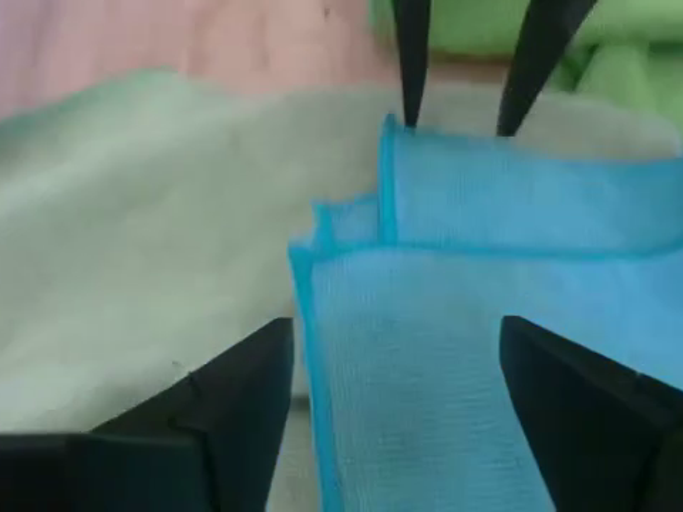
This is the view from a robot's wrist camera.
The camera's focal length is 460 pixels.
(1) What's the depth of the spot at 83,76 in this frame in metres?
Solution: That's 0.25 metres.
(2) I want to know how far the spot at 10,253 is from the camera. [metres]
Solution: The camera is 0.18 metres from the spot at 10,253.
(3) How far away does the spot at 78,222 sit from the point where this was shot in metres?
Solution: Close to 0.19 metres.
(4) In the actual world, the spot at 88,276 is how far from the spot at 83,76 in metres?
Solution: Close to 0.13 metres.
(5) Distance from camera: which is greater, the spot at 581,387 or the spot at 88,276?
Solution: The spot at 88,276 lies farther out.
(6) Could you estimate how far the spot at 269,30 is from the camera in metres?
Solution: Approximately 0.26 metres.
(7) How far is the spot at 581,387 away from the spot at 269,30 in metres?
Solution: ~0.26 metres
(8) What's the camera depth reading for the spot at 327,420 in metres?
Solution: The depth is 0.13 metres.
